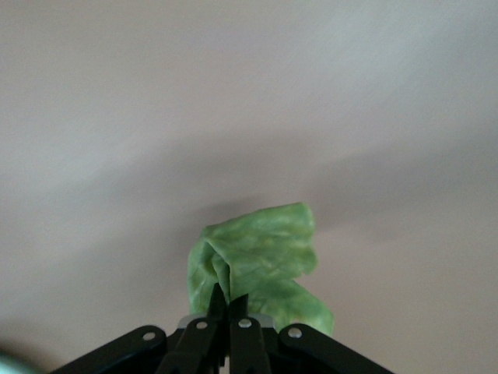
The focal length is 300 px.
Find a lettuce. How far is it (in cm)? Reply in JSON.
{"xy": [253, 253], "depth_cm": 16.2}
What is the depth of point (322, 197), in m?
0.264
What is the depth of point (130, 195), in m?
0.280
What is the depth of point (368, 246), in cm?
27.2
